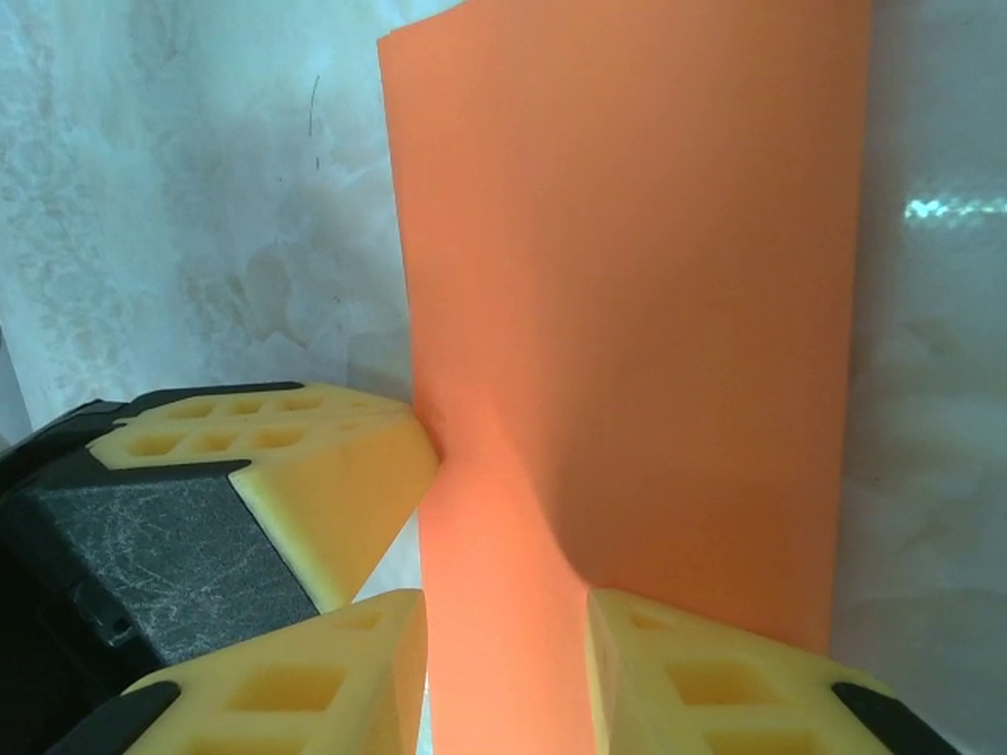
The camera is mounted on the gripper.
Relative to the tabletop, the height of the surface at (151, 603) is 6cm.
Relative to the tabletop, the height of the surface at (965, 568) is 0cm.
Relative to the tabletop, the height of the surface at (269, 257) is 0cm.
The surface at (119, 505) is 6cm above the tabletop.
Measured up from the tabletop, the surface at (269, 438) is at 3cm.
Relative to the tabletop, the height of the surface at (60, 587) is 7cm.
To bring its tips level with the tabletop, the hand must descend 3cm.
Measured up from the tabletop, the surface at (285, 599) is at 5cm.
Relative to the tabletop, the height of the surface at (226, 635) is 5cm.
